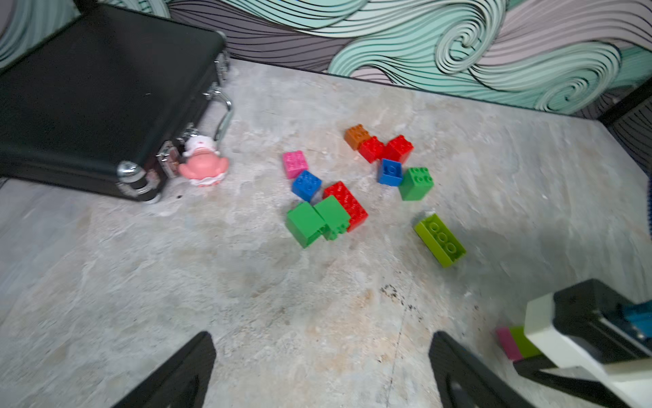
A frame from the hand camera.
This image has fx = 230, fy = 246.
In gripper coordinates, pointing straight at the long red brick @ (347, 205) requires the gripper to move down.
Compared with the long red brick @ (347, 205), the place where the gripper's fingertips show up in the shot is lower.
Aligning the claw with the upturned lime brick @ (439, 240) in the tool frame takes 16cm to the right and 9cm down.
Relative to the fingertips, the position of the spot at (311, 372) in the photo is lower.
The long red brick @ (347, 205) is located 23cm from the end effector's fingertips.
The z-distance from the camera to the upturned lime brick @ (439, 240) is 31cm.
